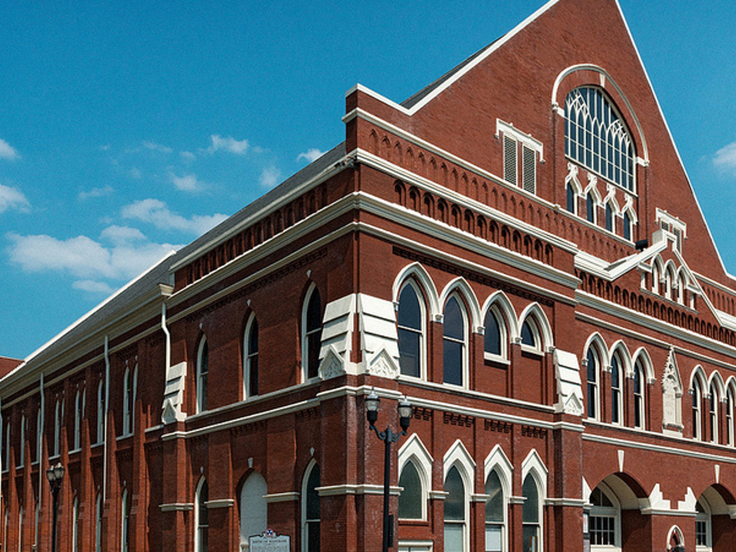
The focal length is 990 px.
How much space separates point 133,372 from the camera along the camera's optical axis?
32324 mm

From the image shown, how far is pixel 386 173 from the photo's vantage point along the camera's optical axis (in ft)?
73.3

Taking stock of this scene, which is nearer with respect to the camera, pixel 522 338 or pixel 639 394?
pixel 522 338

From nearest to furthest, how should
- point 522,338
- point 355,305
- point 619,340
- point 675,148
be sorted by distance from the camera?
point 355,305, point 522,338, point 619,340, point 675,148

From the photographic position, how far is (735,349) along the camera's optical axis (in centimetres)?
3535

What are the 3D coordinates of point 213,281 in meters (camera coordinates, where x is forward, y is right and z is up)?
(27.38, -4.26, -0.14)

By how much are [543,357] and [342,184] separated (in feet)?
24.7

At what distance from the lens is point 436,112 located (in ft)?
85.5

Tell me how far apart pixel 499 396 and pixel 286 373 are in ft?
17.2

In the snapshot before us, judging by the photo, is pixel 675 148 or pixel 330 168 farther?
pixel 675 148

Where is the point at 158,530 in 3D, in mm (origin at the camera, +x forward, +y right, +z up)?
(28605, -6003, -7321)

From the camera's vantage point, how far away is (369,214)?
21.7 m

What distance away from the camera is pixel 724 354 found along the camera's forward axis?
3487 cm

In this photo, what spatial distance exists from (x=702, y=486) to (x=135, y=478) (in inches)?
714

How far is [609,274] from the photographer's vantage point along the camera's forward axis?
2988 cm

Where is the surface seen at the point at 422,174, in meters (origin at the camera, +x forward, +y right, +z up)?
(24.24, 1.35, 2.49)

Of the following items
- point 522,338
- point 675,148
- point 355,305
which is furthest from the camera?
point 675,148

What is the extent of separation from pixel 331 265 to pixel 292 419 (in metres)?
3.68

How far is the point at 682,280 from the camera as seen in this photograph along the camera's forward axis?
34.0 meters

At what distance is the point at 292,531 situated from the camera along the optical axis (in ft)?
73.0

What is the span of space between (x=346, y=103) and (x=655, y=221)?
16.7 meters

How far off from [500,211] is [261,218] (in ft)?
20.7
